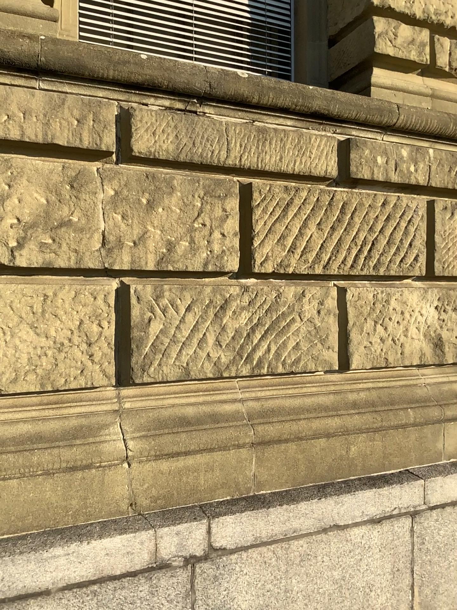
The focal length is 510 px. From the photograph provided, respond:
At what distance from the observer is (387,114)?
2.77 meters

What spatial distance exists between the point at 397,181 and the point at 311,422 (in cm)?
139

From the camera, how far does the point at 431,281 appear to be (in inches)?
115

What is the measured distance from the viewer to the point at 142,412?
2254mm

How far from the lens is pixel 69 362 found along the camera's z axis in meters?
2.12

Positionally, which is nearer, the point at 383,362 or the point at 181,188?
the point at 181,188

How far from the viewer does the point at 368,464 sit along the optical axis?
262 centimetres

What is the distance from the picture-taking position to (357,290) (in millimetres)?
2730

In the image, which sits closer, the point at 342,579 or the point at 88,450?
the point at 88,450

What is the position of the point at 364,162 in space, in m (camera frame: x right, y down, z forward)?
(0.73, -0.73, 2.72)

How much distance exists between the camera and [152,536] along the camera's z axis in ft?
6.61

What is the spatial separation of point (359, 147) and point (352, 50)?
73 cm

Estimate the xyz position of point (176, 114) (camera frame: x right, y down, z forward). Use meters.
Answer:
(-0.23, -0.84, 2.31)

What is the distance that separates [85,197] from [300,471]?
5.28 ft

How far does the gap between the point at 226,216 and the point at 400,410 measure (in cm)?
140

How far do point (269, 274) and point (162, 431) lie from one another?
0.92 meters

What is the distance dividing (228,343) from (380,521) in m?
1.16

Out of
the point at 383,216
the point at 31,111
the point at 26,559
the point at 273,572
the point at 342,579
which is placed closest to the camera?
the point at 26,559

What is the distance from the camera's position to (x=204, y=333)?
7.75 feet

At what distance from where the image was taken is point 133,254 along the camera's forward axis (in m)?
2.21

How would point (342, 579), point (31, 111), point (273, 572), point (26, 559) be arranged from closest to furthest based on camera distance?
point (26, 559) < point (31, 111) < point (273, 572) < point (342, 579)

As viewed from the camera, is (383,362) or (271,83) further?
(383,362)

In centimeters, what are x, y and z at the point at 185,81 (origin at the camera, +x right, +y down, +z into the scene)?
(-19, -99, 231)
